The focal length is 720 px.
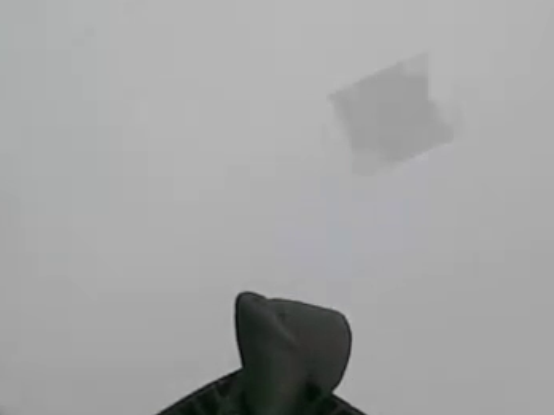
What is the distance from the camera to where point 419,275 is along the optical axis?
0.49 meters

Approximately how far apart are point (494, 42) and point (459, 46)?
0.073 ft

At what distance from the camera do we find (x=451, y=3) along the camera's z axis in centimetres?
45.8

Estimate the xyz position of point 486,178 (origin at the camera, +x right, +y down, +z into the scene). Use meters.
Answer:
(0.141, -0.019, 0.477)

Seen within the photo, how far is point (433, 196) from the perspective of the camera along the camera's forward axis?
1.580 ft

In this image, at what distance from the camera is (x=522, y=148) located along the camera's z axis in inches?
18.55

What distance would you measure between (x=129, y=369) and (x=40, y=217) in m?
0.13

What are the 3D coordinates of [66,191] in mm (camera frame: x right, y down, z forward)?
(-144, -10, 503)

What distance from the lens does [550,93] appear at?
46.3cm

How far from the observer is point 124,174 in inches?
19.59

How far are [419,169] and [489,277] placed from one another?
92 millimetres

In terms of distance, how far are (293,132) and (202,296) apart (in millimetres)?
133

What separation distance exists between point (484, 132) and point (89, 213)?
274 mm

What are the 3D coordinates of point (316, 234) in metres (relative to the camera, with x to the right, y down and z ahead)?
(0.027, 0.019, 0.492)

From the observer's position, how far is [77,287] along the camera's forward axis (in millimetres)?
519

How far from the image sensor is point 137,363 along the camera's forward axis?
0.53m

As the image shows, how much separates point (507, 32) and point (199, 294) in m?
0.27

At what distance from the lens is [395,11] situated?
462 mm
